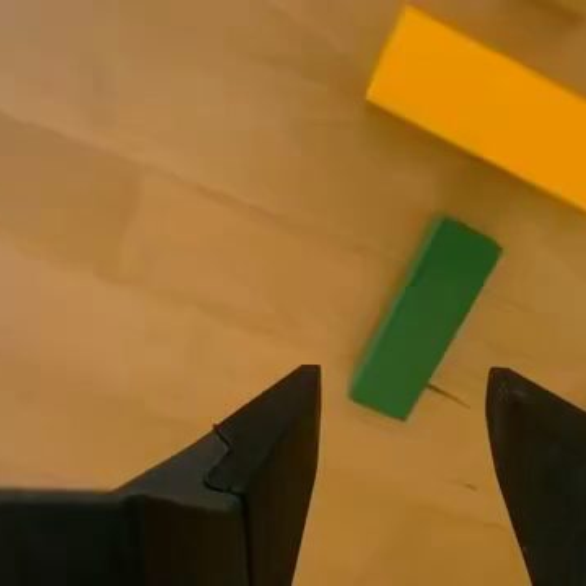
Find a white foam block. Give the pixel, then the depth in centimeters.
No white foam block visible.

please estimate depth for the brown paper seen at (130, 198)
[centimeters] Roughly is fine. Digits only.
Can't see any brown paper.

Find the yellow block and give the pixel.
(511, 111)

